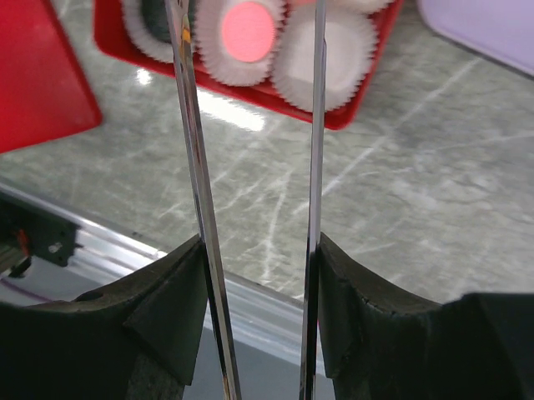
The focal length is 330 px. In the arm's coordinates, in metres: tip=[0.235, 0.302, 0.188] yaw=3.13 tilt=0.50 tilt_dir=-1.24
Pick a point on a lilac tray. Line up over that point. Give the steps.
Lilac tray: at (496, 28)
Spot straight below the gripper: (303, 144)
Gap right in the image ≈ 0.142 m
Gap up in the image ≈ 0.096 m
Image right, in the arm's axes = (cos(yaw), sin(yaw)) = (cos(3.13), sin(3.13)) = (-1.000, 0.012)
Image up, in the arm's axes = (-sin(yaw), cos(yaw)) = (-0.012, -1.000)
Move = gap right · image right + gap up · image up = 0.142 · (-1.000, 0.012) + 0.096 · (-0.012, -1.000) = (-0.143, -0.094) m
Goal = tip + move = (0.235, 0.302) + (-0.143, -0.094) = (0.092, 0.208) m
Length of the move = √((-0.143)² + (-0.094)²) = 0.171 m
Lined up before the move (within 0.02 m)? 0.171 ≥ 0.02, so no
